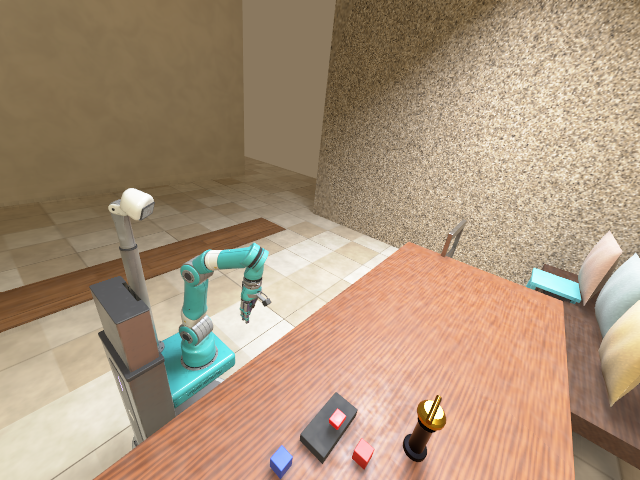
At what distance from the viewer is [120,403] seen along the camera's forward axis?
62.69 inches

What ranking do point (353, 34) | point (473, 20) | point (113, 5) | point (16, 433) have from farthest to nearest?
1. point (113, 5)
2. point (353, 34)
3. point (473, 20)
4. point (16, 433)

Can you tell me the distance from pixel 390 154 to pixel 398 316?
2.707 m

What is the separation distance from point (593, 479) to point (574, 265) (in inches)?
74.14

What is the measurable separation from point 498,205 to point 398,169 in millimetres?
1223

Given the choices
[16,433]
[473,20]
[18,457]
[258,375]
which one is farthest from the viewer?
[473,20]

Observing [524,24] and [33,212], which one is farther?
[33,212]

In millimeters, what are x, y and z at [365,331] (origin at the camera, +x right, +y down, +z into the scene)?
(209, 420, 1228)

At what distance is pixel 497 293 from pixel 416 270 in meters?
0.481

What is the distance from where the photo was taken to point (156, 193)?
4.708 metres

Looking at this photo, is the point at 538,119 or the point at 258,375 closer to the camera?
the point at 258,375

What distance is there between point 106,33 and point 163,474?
537.6cm

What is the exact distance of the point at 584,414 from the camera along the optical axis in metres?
1.267

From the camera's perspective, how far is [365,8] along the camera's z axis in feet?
10.522

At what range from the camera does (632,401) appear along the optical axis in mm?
1360

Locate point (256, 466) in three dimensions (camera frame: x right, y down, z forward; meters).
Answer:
(-0.174, 0.621, 0.734)

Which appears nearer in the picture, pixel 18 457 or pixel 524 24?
pixel 18 457

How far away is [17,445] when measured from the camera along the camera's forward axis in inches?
53.59

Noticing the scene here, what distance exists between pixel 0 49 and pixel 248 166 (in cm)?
450.7

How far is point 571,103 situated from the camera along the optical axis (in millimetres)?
2371

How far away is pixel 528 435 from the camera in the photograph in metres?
0.892

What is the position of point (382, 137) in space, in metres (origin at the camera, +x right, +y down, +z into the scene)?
(0.823, -1.351, 3.529)

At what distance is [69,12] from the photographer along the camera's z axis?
11.358 feet
